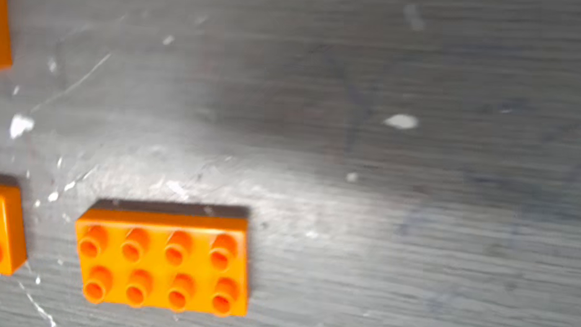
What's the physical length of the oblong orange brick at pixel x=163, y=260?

6.1 cm.

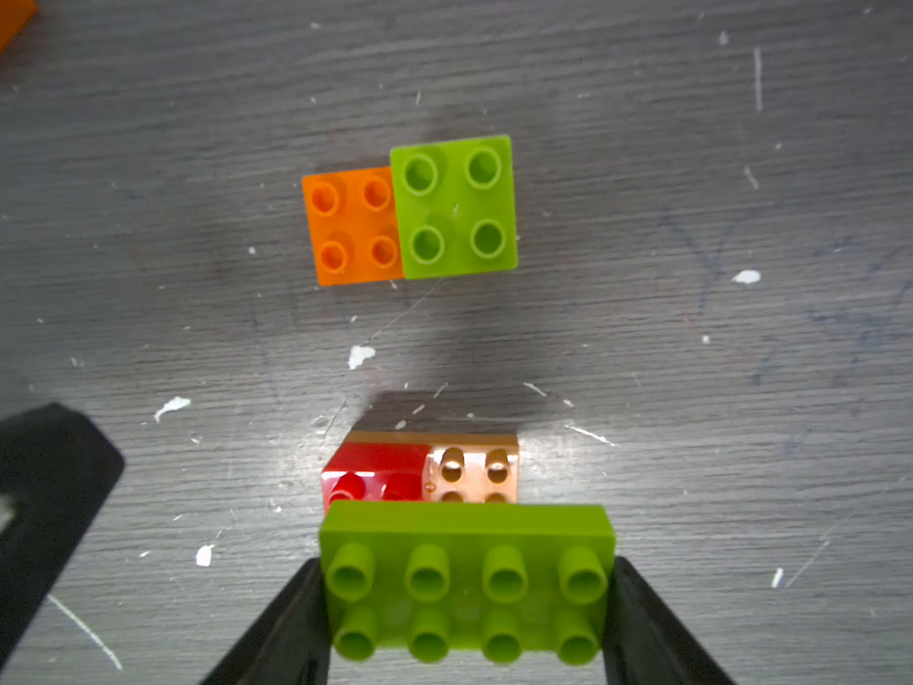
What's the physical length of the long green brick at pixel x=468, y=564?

5.7 cm.

